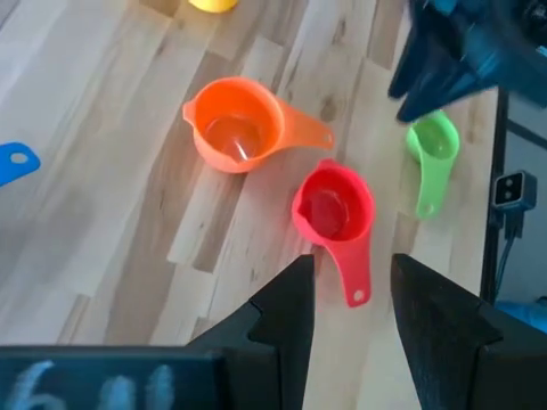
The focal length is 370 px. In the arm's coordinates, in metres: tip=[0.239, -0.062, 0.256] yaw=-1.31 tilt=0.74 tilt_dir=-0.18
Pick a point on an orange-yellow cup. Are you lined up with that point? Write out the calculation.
Orange-yellow cup: at (248, 125)
Spot straight below the gripper: (233, 309)
Error right in the image ~ 0.002 m
Error up in the image ~ 0.192 m
Image right, in the arm's axes = (cos(yaw), sin(yaw)) = (cos(-1.31), sin(-1.31)) = (0.258, -0.966)
Image up, in the arm's axes = (-sin(yaw), cos(yaw)) = (0.966, 0.258)
Move = error right * image right + error up * image up = 0.002 * (0.258, -0.966) + 0.192 * (0.966, 0.258) = (0.186, 0.048) m
Goal = tip + move = (0.239, -0.062) + (0.186, 0.048) = (0.425, -0.014) m
Length of the move = sqrt(0.186**2 + 0.048**2) = 0.192 m
Lined up (within 0.02 m)? 0.192 >= 0.02, so no
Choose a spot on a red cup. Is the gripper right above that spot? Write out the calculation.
Red cup: at (333, 210)
Spot straight below the gripper: (233, 309)
Error right in the image ~ 0.100 m
Error up in the image ~ 0.108 m
Image right, in the arm's axes = (cos(yaw), sin(yaw)) = (cos(-1.31), sin(-1.31)) = (0.258, -0.966)
Image up, in the arm's axes = (-sin(yaw), cos(yaw)) = (0.966, 0.258)
Move = error right * image right + error up * image up = 0.100 * (0.258, -0.966) + 0.108 * (0.966, 0.258) = (0.130, -0.069) m
Goal = tip + move = (0.239, -0.062) + (0.130, -0.069) = (0.369, -0.131) m
Length of the move = sqrt(0.130**2 + (-0.069)**2) = 0.147 m
Lined up (within 0.02 m)? 0.147 >= 0.02, so no
